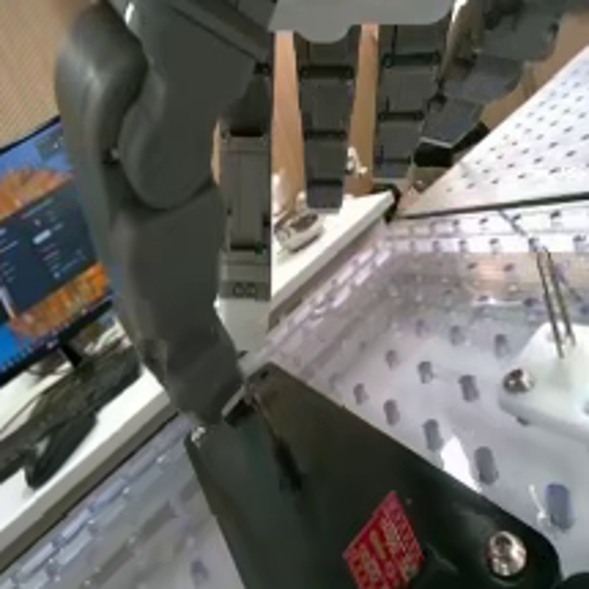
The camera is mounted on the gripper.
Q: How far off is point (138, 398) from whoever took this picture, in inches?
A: roughly 23.0 inches
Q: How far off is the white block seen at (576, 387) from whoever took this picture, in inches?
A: roughly 4.8 inches
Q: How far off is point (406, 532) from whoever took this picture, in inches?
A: roughly 4.0 inches
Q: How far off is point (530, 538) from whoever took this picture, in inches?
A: roughly 3.8 inches
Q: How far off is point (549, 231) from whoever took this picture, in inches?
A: roughly 8.6 inches
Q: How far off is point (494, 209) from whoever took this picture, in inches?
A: roughly 11.2 inches
